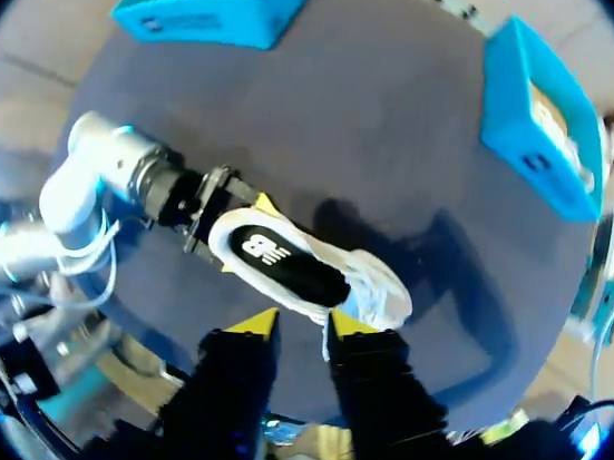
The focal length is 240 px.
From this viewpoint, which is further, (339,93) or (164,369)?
(164,369)

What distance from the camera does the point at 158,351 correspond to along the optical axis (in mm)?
371

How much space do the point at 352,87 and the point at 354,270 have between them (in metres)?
0.28

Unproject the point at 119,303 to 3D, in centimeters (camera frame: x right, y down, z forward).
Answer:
(-40.1, 16.2, 36.7)

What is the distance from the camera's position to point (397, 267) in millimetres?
344

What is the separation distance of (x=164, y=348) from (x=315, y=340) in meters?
0.31

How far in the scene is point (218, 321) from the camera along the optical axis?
1.178 feet

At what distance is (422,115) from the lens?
1.055ft

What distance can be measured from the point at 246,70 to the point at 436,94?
333 millimetres

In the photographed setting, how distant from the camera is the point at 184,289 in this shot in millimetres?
358

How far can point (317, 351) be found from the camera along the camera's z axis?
35.9 cm

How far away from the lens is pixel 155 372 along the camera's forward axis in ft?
4.01

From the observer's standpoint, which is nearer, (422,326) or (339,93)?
(339,93)

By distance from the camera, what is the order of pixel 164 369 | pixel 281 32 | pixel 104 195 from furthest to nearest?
pixel 164 369 > pixel 104 195 > pixel 281 32

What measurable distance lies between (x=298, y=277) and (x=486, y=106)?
1.523ft

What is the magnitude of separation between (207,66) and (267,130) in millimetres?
191

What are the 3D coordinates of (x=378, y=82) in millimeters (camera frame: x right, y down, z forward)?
(119, -242, 320)

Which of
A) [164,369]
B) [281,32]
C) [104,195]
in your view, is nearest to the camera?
[281,32]

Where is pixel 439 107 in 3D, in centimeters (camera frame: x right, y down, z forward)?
(23.1, -21.0, 31.9)

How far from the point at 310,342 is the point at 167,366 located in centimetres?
91.4

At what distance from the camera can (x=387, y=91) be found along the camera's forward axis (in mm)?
321

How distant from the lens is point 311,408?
36.9cm
